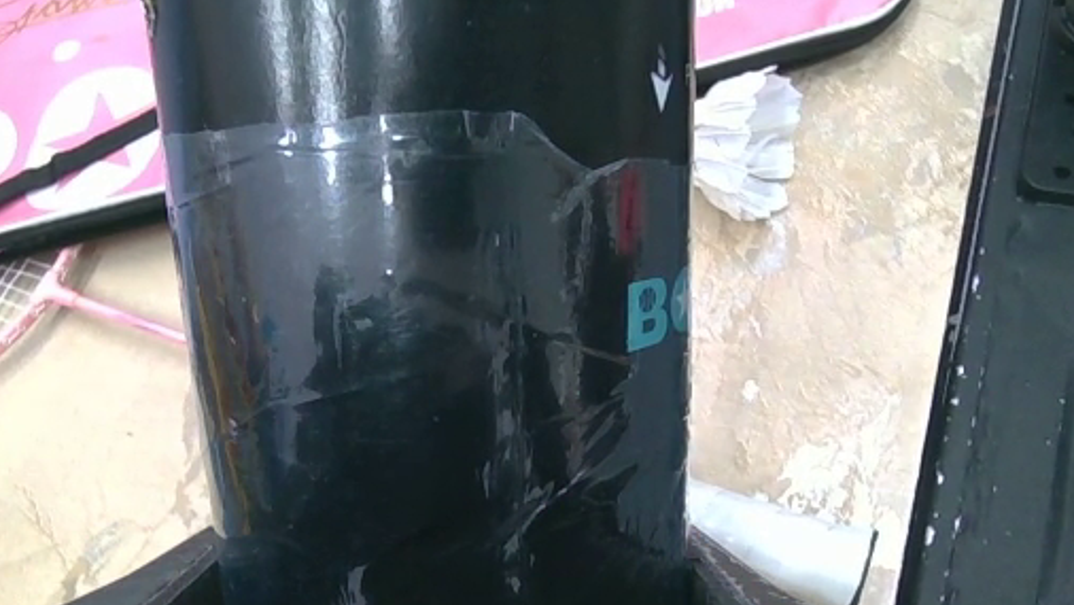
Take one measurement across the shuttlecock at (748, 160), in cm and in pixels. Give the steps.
True span: about 6.2 cm
Opposite edges: (748, 73), (748, 219)
Span in the image = 219 - 73 = 146 px
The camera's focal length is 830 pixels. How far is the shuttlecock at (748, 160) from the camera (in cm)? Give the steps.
Depth = focal length * true span / span in the image = 830 * 6.2 / 146 = 35.2 cm
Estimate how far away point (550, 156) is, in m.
0.079
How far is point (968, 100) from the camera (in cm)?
39.0
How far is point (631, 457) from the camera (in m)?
0.094
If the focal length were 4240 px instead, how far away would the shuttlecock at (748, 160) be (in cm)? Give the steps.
Depth = focal length * true span / span in the image = 4240 * 6.2 / 146 = 180.1 cm
